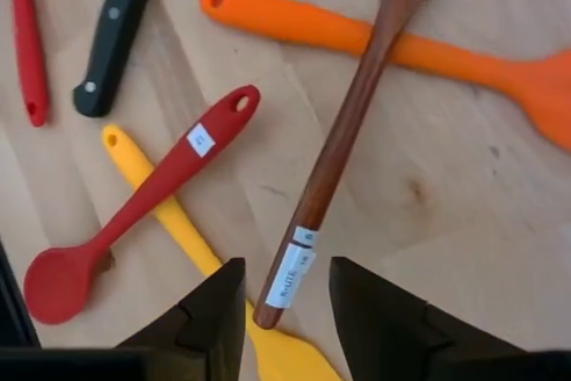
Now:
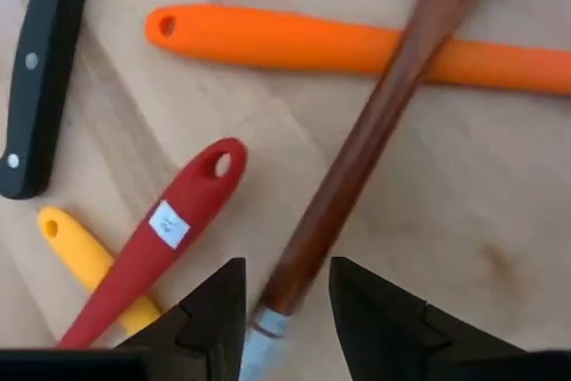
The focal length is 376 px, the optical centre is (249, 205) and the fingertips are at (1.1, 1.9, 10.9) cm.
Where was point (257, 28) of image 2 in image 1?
[279, 10]
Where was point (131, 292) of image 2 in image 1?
[166, 189]
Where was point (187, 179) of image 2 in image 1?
[217, 110]
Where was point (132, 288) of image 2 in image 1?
[166, 188]
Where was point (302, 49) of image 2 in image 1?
[308, 30]
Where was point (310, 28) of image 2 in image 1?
[315, 15]
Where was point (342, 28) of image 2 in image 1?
[336, 18]
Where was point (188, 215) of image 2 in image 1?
[215, 135]
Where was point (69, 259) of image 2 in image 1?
[121, 164]
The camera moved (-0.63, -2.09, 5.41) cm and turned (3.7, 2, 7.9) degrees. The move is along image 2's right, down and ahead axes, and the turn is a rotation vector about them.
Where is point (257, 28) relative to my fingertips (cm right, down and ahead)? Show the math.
In image 1: (279, 10)
Lens distortion: small
Without the rotation = (279, 10) rotated by (-3.7, -2, -7.9) degrees = (241, 39)
Disparity in x = 241 - 257 = -16 px
Pixels from centre = 241 - 249 = -8 px
Depth = (focal length × move right - pixels from centre × move ahead) / disparity = (376 × (-0.63) - (-8) × 5.41) / (-16) = (-236.88 - (-43.28)) / (-16) = -193.6 / (-16) = 12.1 cm
Right of the camera = (x - centre x) × depth / focal length = (257 - 249) × 12.1 / 376 = 0.3 cm
Down from the camera = (y - centre y) × depth / focal length = (28 - 205) × 12.1 / 376 = -5.7 cm
Offset = (right, down, depth) - fingertips = (0.3, -5.7, 12.1) - (1.1, 1.9, 10.9) = (-0.8, -7.6, 1.2) cm
Between the fingers? no
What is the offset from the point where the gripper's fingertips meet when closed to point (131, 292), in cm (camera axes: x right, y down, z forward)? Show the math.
In image 1: (166, 189)
Lens distortion: small
Without the rotation = (166, 189) rotated by (-3.7, -2, -7.9) degrees = (152, 226)
Disparity in y = 226 - 292 = -66 px
Pixels from centre = 226 - 205 = 21 px
Depth = (focal length × move down - pixels from centre × move ahead) / disparity = (376 × (-2.09) - 21 × 5.41) / (-66) = (-785.84 - 113.61) / (-66) = -899.45 / (-66) = 13.6 cm
Right of the camera = (x - centre x) × depth / focal length = (131 - 249) × 13.6 / 376 = -4.3 cm
Down from the camera = (y - centre y) × depth / focal length = (292 - 205) × 13.6 / 376 = 3.1 cm
Offset = (right, down, depth) - fingertips = (-4.3, 3.1, 13.6) - (1.1, 1.9, 10.9) = (-5.4, 1.2, 2.7) cm
Between the fingers? no
